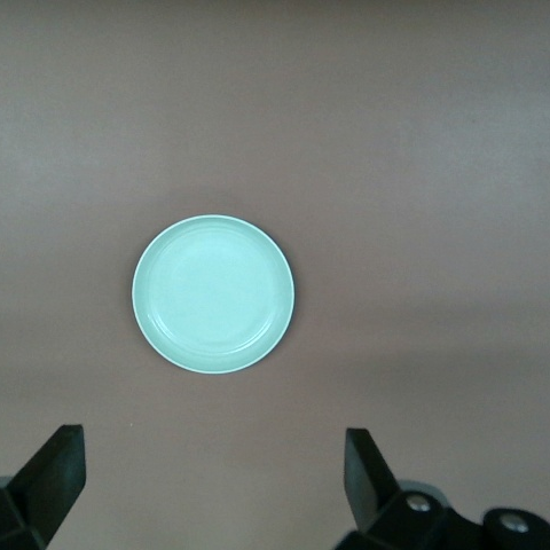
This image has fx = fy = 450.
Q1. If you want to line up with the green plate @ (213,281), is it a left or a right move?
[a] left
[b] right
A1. a

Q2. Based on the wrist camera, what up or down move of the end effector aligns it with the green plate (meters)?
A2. 0.008 m up

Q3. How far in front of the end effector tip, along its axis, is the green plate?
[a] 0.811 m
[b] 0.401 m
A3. b

